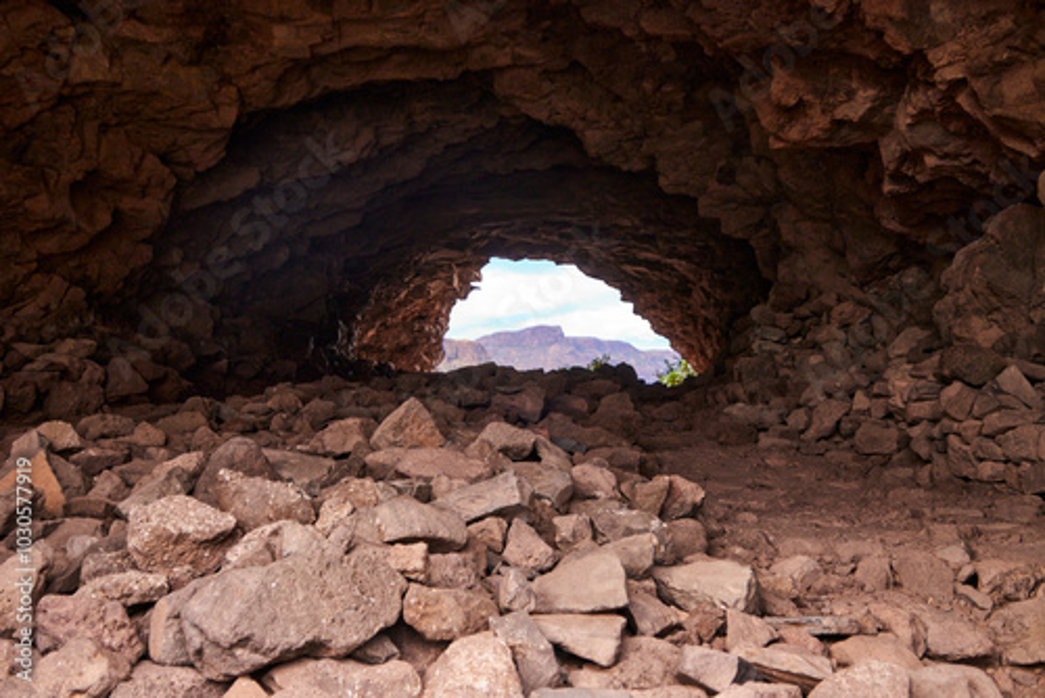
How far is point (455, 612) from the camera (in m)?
2.273
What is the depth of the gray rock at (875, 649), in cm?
237.5
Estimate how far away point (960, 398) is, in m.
4.555
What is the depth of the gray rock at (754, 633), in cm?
239.8
